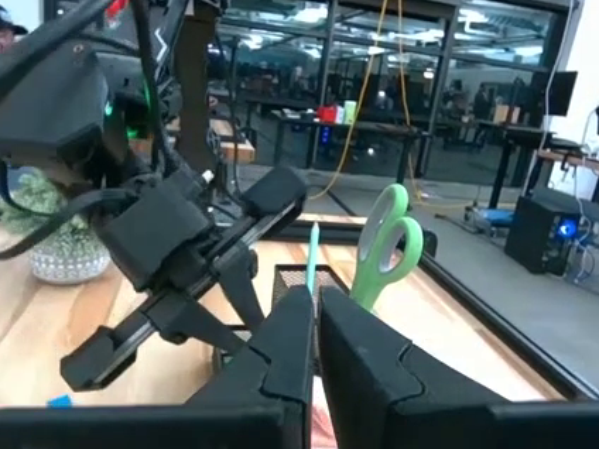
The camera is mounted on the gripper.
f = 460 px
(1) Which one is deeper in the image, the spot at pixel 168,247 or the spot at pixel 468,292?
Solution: the spot at pixel 468,292
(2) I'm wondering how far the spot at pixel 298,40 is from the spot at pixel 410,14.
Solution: 1.06 m
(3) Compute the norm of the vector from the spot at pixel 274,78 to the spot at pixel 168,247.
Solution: 4.11 m
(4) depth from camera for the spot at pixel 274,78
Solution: 4.13 m
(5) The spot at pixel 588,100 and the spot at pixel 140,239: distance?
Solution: 4.56 m
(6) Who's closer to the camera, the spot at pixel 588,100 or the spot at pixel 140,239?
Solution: the spot at pixel 140,239
